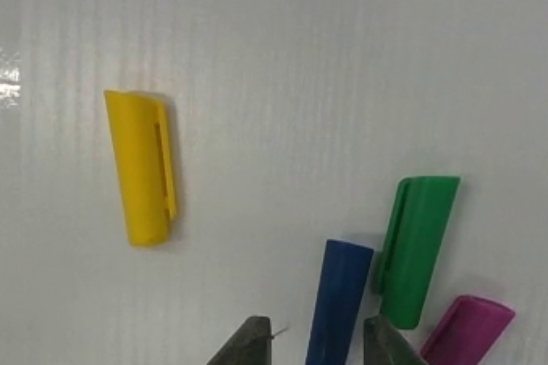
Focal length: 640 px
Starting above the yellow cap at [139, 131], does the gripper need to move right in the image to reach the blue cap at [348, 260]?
yes
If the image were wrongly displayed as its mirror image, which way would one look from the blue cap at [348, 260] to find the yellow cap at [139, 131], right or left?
right
